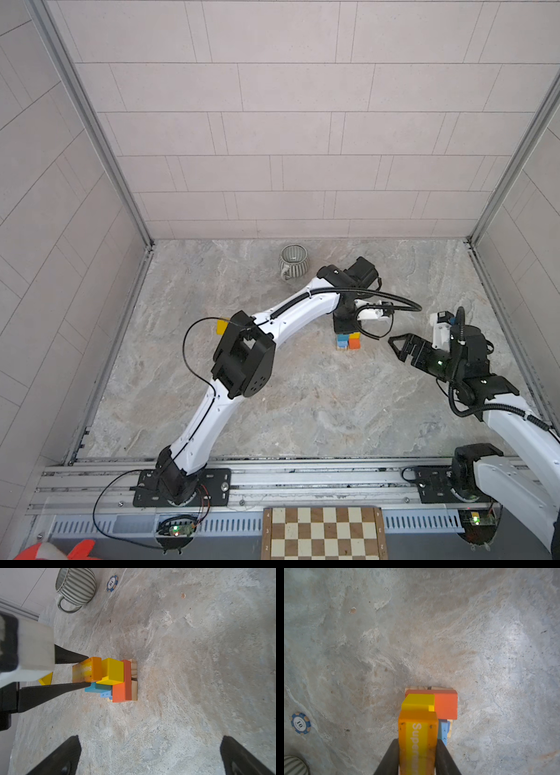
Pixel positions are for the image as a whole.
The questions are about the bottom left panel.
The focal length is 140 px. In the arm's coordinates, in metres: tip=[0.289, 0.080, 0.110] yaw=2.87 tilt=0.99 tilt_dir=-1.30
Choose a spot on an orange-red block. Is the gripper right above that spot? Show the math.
Orange-red block: pixel (121, 690)
Going straight down, the gripper lands at: (200, 731)
Offset right in the image ≈ -0.102 m
Offset up in the image ≈ 0.050 m
Image right, in the arm's axes = (cos(yaw), sin(yaw)) = (cos(2.87), sin(2.87)) = (-0.963, 0.268)
Image up, in the arm's axes = (-sin(yaw), cos(yaw)) = (-0.268, -0.963)
Move = offset right · image right + offset up · image up = -0.102 · (-0.963, 0.268) + 0.050 · (-0.268, -0.963) = (0.085, -0.075) m
Goal = tip + move = (0.289, 0.080) + (0.085, -0.075) = (0.374, 0.005) m
Distance to move = √(0.085² + (-0.075)²) = 0.113 m
Lined up (within 0.02 m)? 0.113 ≥ 0.02, so no
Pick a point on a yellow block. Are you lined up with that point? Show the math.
Yellow block: pixel (112, 670)
Going straight down, the gripper lands at: (200, 731)
Offset right in the image ≈ -0.097 m
Offset up in the image ≈ 0.073 m
Image right, in the arm's axes = (cos(yaw), sin(yaw)) = (cos(2.87), sin(2.87)) = (-0.963, 0.268)
Image up, in the arm's axes = (-sin(yaw), cos(yaw)) = (-0.268, -0.963)
Move = offset right · image right + offset up · image up = -0.097 · (-0.963, 0.268) + 0.073 · (-0.268, -0.963) = (0.074, -0.096) m
Goal = tip + move = (0.289, 0.080) + (0.074, -0.096) = (0.363, -0.016) m
Distance to move = √(0.074² + (-0.096)²) = 0.121 m
Lined up (within 0.02 m)? 0.121 ≥ 0.02, so no
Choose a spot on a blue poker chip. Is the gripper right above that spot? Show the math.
Blue poker chip: pixel (112, 583)
Going straight down, the gripper lands at: (200, 731)
Offset right in the image ≈ -0.172 m
Offset up in the image ≈ 0.301 m
Image right, in the arm's axes = (cos(yaw), sin(yaw)) = (cos(2.87), sin(2.87)) = (-0.963, 0.268)
Image up, in the arm's axes = (-sin(yaw), cos(yaw)) = (-0.268, -0.963)
Move = offset right · image right + offset up · image up = -0.172 · (-0.963, 0.268) + 0.301 · (-0.268, -0.963) = (0.085, -0.336) m
Goal = tip + move = (0.289, 0.080) + (0.085, -0.336) = (0.374, -0.256) m
Distance to move = √(0.085² + (-0.336)²) = 0.347 m
Lined up (within 0.02 m)? 0.347 ≥ 0.02, so no
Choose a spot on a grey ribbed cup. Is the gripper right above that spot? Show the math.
Grey ribbed cup: pixel (75, 581)
Going straight down, the gripper lands at: (200, 731)
Offset right in the image ≈ -0.242 m
Offset up in the image ≈ 0.304 m
Image right, in the arm's axes = (cos(yaw), sin(yaw)) = (cos(2.87), sin(2.87)) = (-0.963, 0.268)
Image up, in the arm's axes = (-sin(yaw), cos(yaw)) = (-0.268, -0.963)
Move = offset right · image right + offset up · image up = -0.242 · (-0.963, 0.268) + 0.304 · (-0.268, -0.963) = (0.152, -0.358) m
Goal = tip + move = (0.289, 0.080) + (0.152, -0.358) = (0.441, -0.278) m
Distance to move = √(0.152² + (-0.358)²) = 0.389 m
Lined up (within 0.02 m)? 0.389 ≥ 0.02, so no
